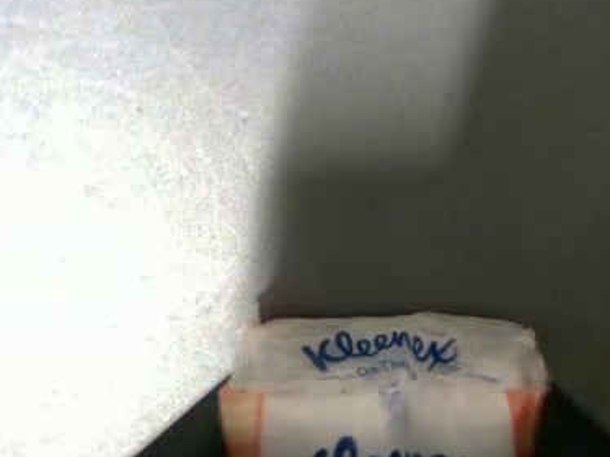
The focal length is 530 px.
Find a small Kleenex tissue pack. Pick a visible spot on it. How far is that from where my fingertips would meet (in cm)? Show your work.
Where the fingertips would meet: at (377, 392), depth: about 9.5 cm
Small Kleenex tissue pack: at (380, 407), depth: about 6.9 cm
Forward = object depth - fingertip depth = 6.9 - 9.5 = -2.6 cm
Right of the fingertips: about 0.1 cm
Down from the fingertips: about -0.7 cm
Total distance = sqrt(forward^2 + right^2 + down^2) = sqrt((-2.6)^2 + 0.1^2 + (-0.7)^2) = 2.7 cm
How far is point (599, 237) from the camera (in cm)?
9.5
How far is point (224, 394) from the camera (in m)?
0.073
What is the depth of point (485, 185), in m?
0.091
